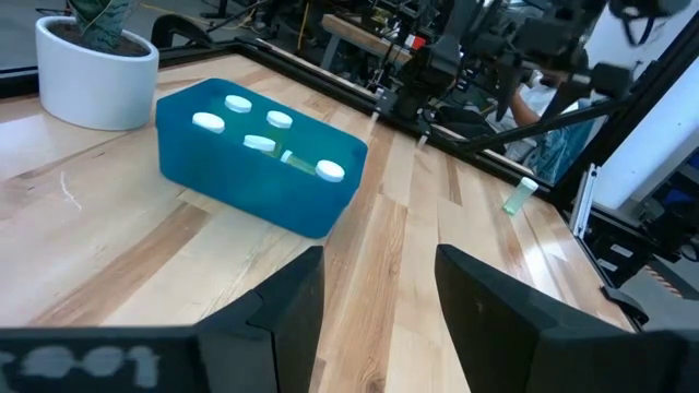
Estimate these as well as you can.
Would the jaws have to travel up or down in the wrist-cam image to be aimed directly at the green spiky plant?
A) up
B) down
A

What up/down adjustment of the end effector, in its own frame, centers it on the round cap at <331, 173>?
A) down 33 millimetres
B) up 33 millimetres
A

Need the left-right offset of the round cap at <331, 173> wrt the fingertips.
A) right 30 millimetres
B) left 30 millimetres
B

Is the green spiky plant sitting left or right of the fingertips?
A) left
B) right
A

